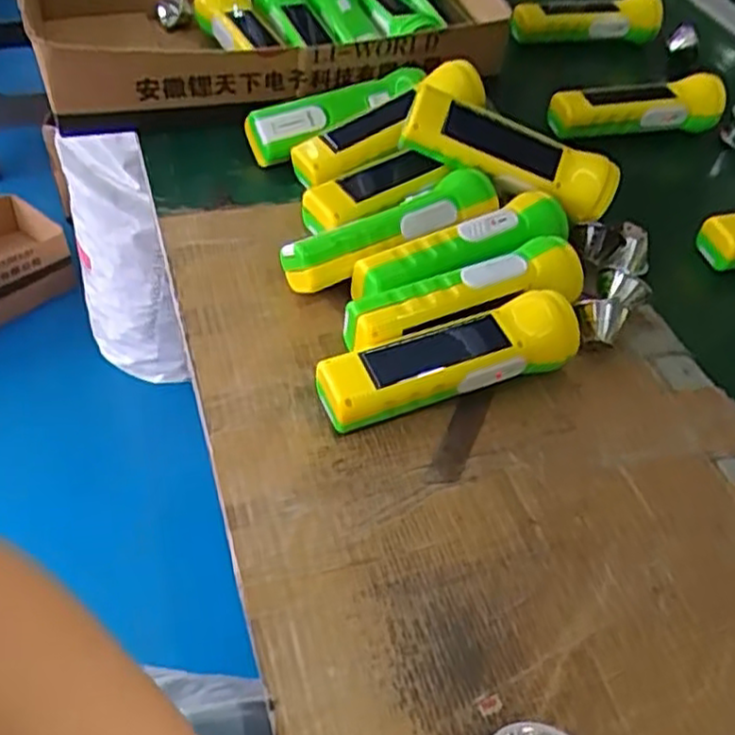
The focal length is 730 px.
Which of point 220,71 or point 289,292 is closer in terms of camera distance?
point 289,292

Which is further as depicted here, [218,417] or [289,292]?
[289,292]

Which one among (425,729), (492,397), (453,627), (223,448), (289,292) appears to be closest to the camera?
(425,729)

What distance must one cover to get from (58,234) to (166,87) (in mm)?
861

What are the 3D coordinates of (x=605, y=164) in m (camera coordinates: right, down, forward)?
(0.177, -0.151, 0.547)

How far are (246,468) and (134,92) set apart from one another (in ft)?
1.24

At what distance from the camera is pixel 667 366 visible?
0.51 m

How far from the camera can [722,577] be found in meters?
0.40

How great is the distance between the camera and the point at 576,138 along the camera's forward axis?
0.71 metres

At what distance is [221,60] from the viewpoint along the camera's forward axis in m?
0.59

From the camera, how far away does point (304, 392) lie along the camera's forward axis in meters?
0.46

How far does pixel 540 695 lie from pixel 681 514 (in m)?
0.14

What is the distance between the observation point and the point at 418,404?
1.451 ft

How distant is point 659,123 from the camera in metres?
0.71

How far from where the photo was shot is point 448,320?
0.46 m

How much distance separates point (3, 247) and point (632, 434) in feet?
4.06

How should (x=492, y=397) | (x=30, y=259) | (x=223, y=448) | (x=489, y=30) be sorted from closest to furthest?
1. (x=223, y=448)
2. (x=492, y=397)
3. (x=489, y=30)
4. (x=30, y=259)

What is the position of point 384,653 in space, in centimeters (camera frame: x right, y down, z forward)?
(0.8, 14.0, 35.1)

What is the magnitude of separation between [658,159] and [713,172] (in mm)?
61

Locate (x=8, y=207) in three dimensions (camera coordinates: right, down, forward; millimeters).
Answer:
(-695, -310, 1403)

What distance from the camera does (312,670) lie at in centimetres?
34.3

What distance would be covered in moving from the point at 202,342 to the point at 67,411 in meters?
1.04
